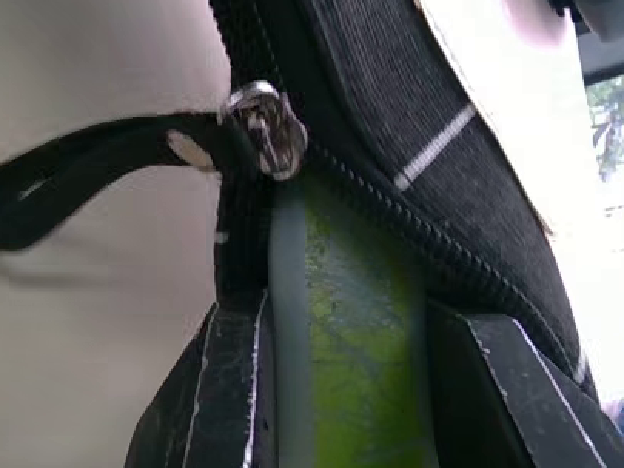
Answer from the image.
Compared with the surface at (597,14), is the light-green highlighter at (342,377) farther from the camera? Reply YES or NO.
NO

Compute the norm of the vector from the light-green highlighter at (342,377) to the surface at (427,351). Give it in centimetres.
1.3 cm

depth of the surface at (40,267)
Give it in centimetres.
11.8 cm

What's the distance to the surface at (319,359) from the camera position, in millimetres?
84 mm

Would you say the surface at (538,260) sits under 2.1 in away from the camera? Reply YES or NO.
NO

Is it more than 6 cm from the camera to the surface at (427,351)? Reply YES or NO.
YES

